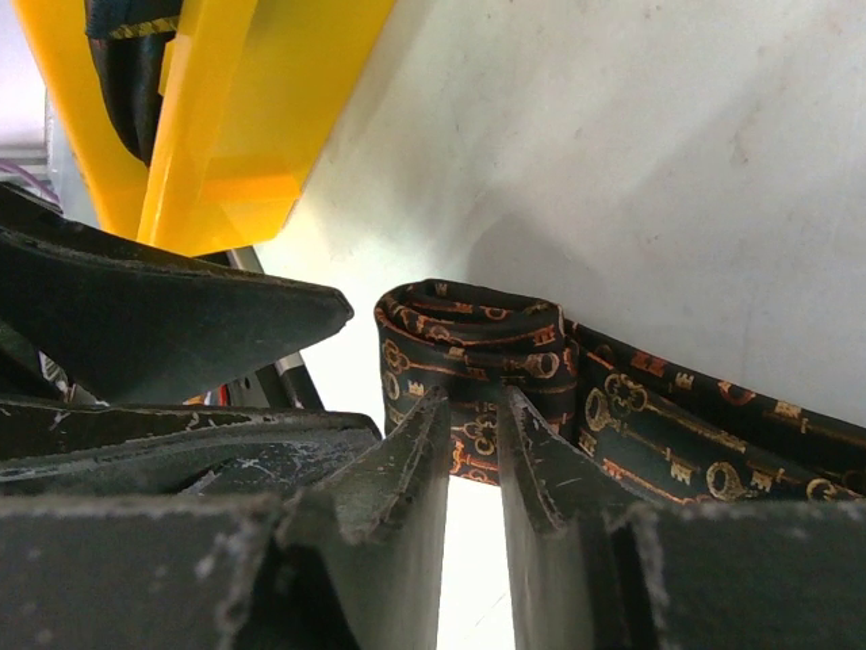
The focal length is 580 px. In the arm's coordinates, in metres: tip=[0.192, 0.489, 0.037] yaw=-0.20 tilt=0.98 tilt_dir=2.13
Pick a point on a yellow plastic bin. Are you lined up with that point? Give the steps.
Yellow plastic bin: pixel (264, 60)
Going straight down, the gripper lands at: (471, 395)
Error right in the image ≈ -0.065 m
Error up in the image ≈ 0.087 m
Image right, in the arm's axes = (cos(yaw), sin(yaw)) = (cos(-0.20), sin(-0.20)) = (0.980, -0.199)
Image up, in the arm's axes = (-sin(yaw), cos(yaw)) = (0.199, 0.980)
Move = error right × image right + error up × image up = -0.065 × (0.980, -0.199) + 0.087 × (0.199, 0.980) = (-0.046, 0.098) m
New position = tip + move = (0.192, 0.489) + (-0.046, 0.098) = (0.146, 0.587) m
Distance to move = √((-0.046)² + 0.098²) = 0.108 m
Lined up (within 0.02 m)? 0.108 ≥ 0.02, so no
